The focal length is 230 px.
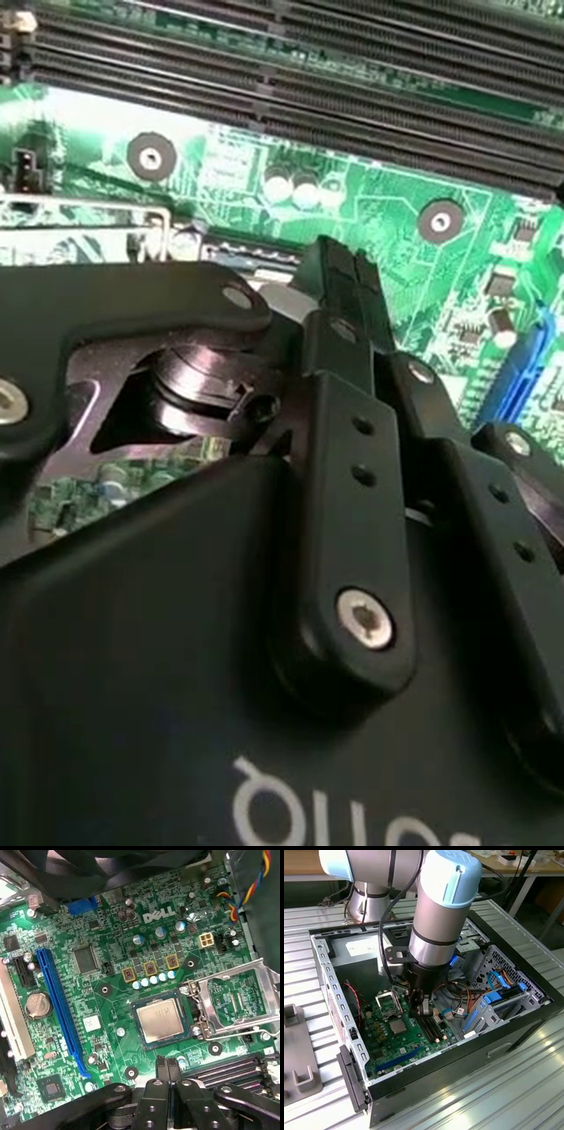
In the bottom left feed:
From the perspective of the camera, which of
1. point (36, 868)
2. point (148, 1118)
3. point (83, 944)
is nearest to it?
point (148, 1118)

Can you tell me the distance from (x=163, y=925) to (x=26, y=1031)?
0.147 metres

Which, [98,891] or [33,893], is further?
[33,893]

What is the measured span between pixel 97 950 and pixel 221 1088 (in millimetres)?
143

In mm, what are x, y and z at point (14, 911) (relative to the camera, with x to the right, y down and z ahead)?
(-106, -66, 203)

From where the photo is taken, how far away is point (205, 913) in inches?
7.40

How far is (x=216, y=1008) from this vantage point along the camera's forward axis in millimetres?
191

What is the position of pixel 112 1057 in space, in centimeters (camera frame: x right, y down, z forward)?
(-2.4, 5.8, 20.1)

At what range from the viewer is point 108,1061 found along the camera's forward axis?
0.201 metres

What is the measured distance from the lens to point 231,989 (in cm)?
18.9

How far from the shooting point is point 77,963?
0.653 feet

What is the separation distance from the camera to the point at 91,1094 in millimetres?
100

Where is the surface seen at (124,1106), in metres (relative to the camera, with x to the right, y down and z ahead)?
(-0.007, 0.051, 0.100)

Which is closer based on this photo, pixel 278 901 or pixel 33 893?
pixel 278 901

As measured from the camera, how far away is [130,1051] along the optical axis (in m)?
0.199

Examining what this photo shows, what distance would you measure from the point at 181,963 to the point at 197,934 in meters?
0.027

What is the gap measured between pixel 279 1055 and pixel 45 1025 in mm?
198

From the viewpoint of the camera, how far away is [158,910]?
19.2cm

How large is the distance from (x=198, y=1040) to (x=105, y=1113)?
116 millimetres

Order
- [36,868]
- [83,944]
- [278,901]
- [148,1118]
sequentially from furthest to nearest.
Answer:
[83,944] > [278,901] > [36,868] > [148,1118]

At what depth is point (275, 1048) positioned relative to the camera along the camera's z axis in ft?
0.615

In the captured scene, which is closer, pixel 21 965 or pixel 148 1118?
pixel 148 1118

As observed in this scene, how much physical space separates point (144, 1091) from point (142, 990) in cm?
10.4
